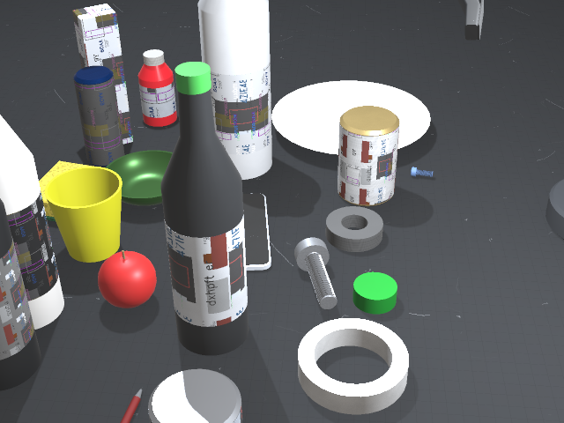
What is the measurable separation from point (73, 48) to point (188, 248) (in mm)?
850

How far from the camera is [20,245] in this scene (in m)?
0.810

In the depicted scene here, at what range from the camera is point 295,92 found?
4.182 feet

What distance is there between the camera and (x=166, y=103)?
1.222m

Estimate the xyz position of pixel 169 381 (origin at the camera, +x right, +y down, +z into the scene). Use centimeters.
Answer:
(-10.5, 15.8, 76.1)

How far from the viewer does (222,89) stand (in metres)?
1.038

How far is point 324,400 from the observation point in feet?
2.541

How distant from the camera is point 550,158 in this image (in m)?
1.149

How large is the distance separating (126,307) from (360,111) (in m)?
0.384

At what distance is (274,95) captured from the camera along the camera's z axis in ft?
4.326

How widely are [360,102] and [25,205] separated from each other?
2.078 ft

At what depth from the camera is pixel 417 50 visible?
145.4 cm

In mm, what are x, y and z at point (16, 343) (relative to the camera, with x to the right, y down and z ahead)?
(-256, 127, 781)

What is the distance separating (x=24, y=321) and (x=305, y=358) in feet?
0.900

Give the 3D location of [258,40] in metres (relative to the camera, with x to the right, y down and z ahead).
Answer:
(-0.029, -0.210, 1.012)

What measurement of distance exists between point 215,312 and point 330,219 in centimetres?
24.7

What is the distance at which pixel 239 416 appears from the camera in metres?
0.737

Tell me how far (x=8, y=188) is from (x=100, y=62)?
0.387m
